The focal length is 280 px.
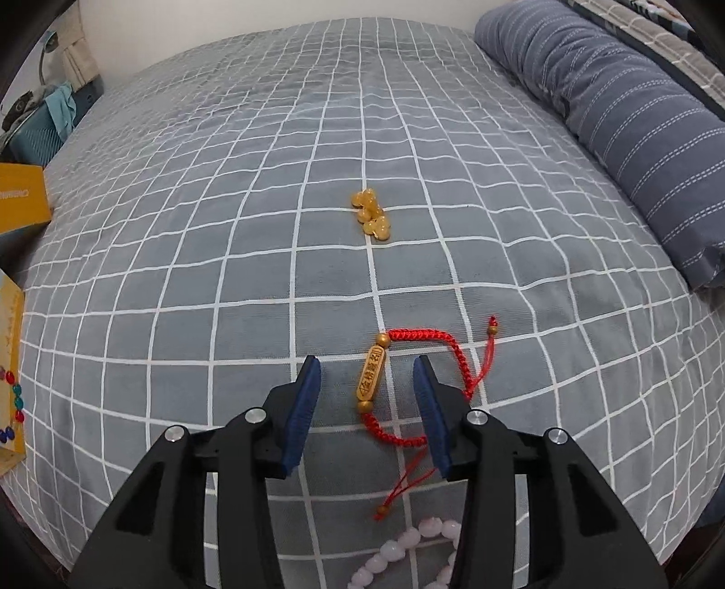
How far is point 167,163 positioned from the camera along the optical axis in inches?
9.81

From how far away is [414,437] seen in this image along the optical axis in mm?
125

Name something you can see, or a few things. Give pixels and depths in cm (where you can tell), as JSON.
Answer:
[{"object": "bolster", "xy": [633, 112]}, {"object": "red braided cord bracelet", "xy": [422, 337]}, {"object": "bedspread", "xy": [225, 226], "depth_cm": 18.8}, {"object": "yellow box", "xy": [21, 195]}]

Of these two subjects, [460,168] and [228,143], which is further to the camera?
[228,143]

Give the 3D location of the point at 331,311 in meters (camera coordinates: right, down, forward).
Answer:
(-0.022, 0.009, 0.156)

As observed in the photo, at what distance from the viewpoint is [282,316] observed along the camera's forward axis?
153 millimetres

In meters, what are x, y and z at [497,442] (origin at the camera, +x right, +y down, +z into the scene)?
(0.036, 0.041, 0.064)

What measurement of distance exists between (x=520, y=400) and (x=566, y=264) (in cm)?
11.1

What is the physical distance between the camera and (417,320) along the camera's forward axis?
15.5 cm

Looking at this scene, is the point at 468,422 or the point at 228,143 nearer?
the point at 468,422

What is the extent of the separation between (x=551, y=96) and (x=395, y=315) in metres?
0.564

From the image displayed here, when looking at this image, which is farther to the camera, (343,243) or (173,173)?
(173,173)

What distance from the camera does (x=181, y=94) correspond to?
1.342 ft

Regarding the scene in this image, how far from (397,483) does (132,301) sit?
0.690ft

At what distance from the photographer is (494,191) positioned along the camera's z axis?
217 mm

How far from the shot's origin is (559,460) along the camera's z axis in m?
0.054

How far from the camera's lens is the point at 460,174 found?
0.748 ft

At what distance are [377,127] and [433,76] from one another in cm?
28.4
